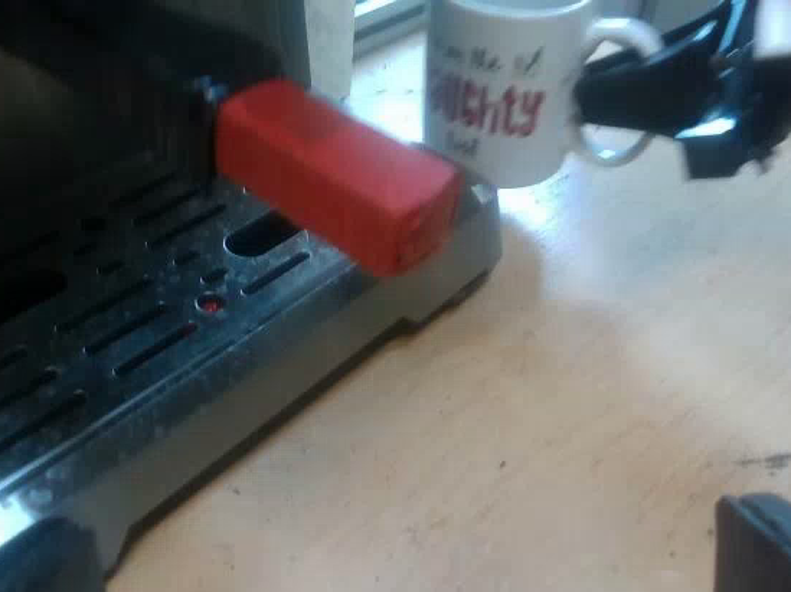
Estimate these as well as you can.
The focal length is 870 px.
<question>After swapping the positions of the white mug and the red-ended holder handle in an editor, which side of the white mug is the red-ended holder handle on, left or right?
Options: right | left</question>
<answer>right</answer>
<question>Is it accurate to tell a viewer of this photo that the red-ended holder handle sits on the left side of the white mug?
Options: yes | no</question>
<answer>yes</answer>
<question>The drip tray at (115, 334) lands on which side, right or left, if the image is flipped top-to-bottom?
Options: left | right</question>
<answer>left</answer>
<question>If paint floods the photo upward from the bottom, does the red-ended holder handle stay clear of it longer than the white mug?
Options: no | yes</question>
<answer>no</answer>
<question>For a loop over y counting up from 0 in top-left-origin pixel coordinates, which is reached first, the red-ended holder handle or the white mug?
Options: the red-ended holder handle | the white mug</question>
<answer>the white mug</answer>
